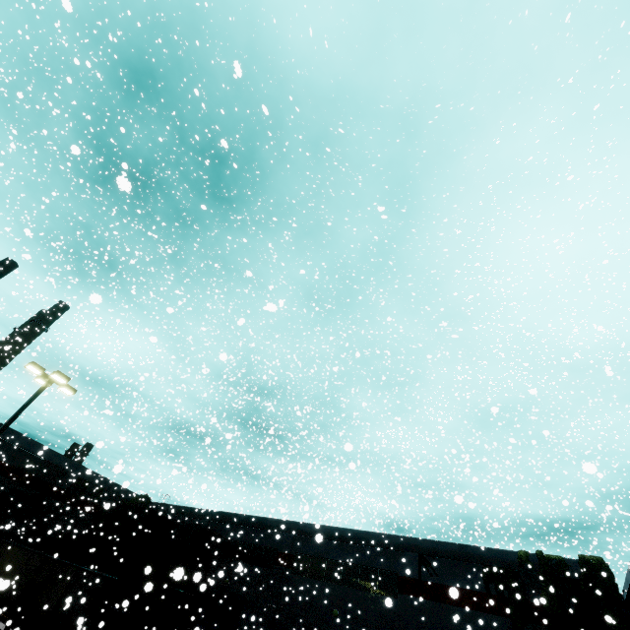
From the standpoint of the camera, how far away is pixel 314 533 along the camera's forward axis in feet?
90.5

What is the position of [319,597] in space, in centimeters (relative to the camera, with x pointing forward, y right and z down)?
(2422, 34, 2168)

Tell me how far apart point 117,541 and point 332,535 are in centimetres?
1649

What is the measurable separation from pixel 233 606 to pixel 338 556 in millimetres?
10342

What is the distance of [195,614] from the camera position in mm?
22156

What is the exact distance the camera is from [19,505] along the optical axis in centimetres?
2727

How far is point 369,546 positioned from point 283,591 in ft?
26.5

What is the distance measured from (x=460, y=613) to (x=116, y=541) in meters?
24.2

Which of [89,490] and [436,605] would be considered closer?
[436,605]

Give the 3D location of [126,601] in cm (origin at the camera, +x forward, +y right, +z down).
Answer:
(967, -579, 881)

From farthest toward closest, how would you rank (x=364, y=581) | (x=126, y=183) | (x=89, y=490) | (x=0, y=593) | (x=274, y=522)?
(x=89, y=490) → (x=274, y=522) → (x=364, y=581) → (x=0, y=593) → (x=126, y=183)

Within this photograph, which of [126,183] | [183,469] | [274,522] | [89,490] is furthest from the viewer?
[89,490]

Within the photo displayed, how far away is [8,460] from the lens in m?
29.5

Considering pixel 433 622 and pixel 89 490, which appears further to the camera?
pixel 89 490

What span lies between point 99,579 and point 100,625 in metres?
8.78

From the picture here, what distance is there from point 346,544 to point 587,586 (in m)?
15.5

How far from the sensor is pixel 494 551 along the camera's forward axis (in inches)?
835

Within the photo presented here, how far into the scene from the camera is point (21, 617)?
657 inches

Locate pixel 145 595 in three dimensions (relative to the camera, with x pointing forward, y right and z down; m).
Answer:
(19.39, -10.45, 17.24)

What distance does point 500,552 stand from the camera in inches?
828

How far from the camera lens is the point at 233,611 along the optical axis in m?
26.6

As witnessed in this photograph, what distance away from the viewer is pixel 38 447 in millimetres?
31312

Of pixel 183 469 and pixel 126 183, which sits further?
pixel 183 469
